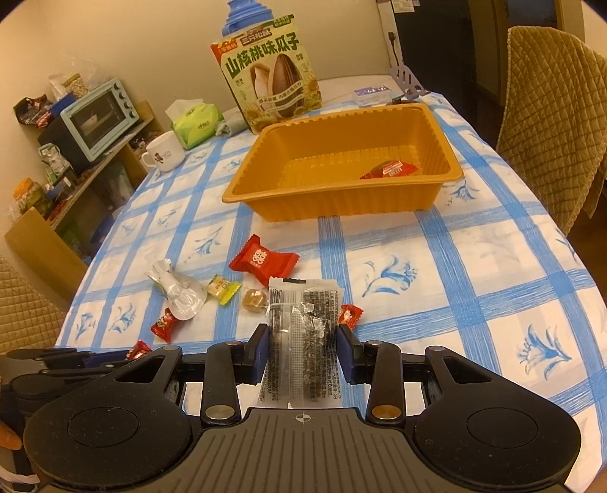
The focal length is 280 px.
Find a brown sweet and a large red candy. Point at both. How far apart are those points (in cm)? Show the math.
Brown sweet: pixel (255, 299), depth ~ 28.6 cm
Large red candy: pixel (261, 259), depth ~ 30.1 cm
Gap across the image ~ 4.1 cm
Depth gap = 30.1 - 28.6 = 1.5 cm
Straight-line distance = sqrt(gap across the image**2 + depth gap**2) = sqrt(4.1**2 + 1.5**2) = 4.4 cm
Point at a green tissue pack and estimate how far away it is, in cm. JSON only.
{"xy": [197, 123], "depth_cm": 67.4}
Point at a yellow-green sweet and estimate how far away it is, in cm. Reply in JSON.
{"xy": [223, 289], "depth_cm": 31.0}
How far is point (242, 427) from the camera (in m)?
0.05
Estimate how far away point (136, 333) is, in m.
0.32
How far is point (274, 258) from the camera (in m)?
0.30
